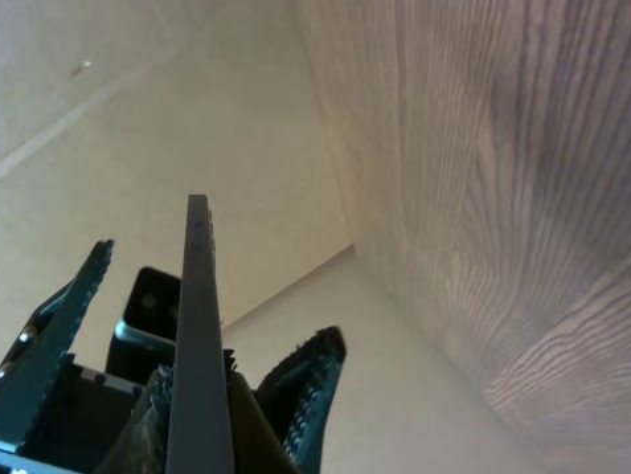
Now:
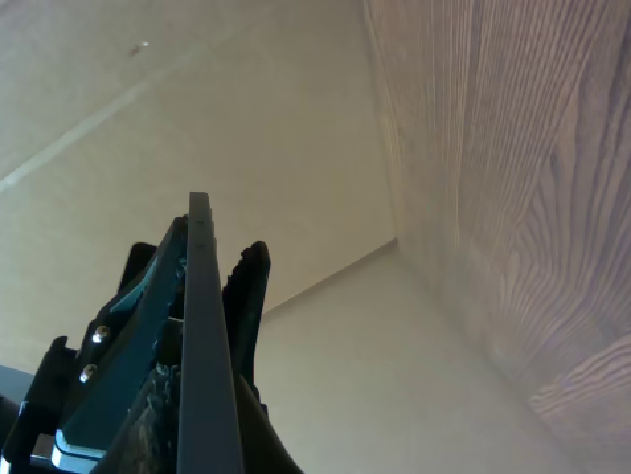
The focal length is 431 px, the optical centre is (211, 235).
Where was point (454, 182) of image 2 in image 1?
[397, 189]
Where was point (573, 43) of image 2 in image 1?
[481, 58]
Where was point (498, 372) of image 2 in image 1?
[453, 369]
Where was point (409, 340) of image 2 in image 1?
[369, 344]
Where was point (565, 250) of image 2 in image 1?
[497, 250]
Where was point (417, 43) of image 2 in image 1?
[351, 58]
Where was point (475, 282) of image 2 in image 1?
[425, 284]
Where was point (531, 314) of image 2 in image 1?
[475, 312]
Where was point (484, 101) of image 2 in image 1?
[414, 112]
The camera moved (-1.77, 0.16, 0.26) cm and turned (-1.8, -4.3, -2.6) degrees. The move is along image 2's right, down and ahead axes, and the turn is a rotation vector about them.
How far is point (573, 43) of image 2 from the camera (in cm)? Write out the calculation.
In image 1: (481, 58)
Lens distortion: small
Corrected for the turn = (481, 58) rotated by (1.8, 4.3, 2.6) degrees = (541, 46)
Disparity in x = 541 - 573 = -32 px
Pixels from centre = 541 - 211 = 330 px
Depth = (focal length * move right - pixels from centre * move ahead) / disparity = (431 * (-1.77) - 330 * 0.26) / (-32) = (-762.87 - 85.8) / (-32) = -848.67 / (-32) = 26.5 cm
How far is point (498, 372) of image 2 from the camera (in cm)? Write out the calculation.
In image 1: (453, 369)
Lens distortion: small
Corrected for the turn = (453, 369) rotated by (1.8, 4.3, 2.6) degrees = (488, 372)
Disparity in x = 488 - 498 = -10 px
Pixels from centre = 488 - 211 = 277 px
Depth = (focal length * move right - pixels from centre * move ahead) / disparity = (431 * (-1.77) - 277 * 0.26) / (-10) = (-762.87 - 72.02) / (-10) = -834.89 / (-10) = 83.5 cm
